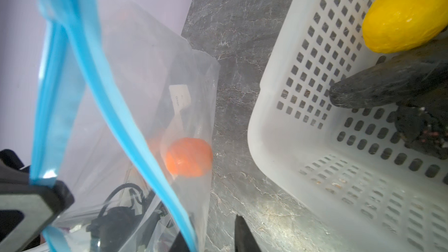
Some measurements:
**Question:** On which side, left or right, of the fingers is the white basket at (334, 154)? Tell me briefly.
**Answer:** Right for the white basket.

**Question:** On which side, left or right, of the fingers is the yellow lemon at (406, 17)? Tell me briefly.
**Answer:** Right for the yellow lemon at (406, 17).

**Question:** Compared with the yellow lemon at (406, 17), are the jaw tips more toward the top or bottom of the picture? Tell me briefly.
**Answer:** The jaw tips are closer to the bottom edge than the yellow lemon at (406, 17).

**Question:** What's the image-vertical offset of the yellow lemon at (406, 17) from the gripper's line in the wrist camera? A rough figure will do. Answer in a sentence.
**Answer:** Moving 4 inches up aligns it.

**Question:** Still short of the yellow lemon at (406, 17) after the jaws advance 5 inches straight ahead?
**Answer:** No

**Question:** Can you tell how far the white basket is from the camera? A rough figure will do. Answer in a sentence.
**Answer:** It's about 7 inches away.

